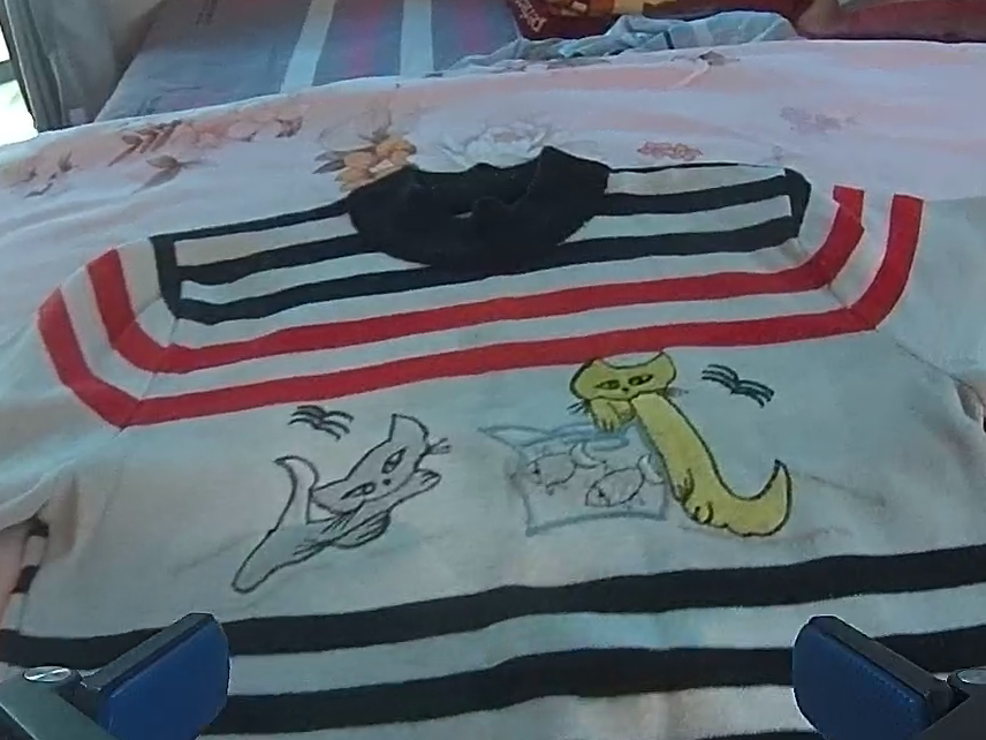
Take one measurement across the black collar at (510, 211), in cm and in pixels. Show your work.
Actual size ≈ 14.3 cm
Endpoints: (359, 233), (600, 199)
Size in pixels = √((600 - 359)² + (233 - 199)²) = 243 px
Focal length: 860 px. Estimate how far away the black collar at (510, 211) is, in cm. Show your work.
Distance = focal length × actual size / size in pixels = 860 × 14.3 / 243 = 50.6 cm
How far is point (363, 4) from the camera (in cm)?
162.2
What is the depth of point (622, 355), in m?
0.405
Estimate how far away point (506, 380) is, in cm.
39.9
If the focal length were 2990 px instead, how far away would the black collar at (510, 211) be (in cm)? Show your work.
Distance = focal length × actual size / size in pixels = 2990 × 14.3 / 243 = 176.0 cm
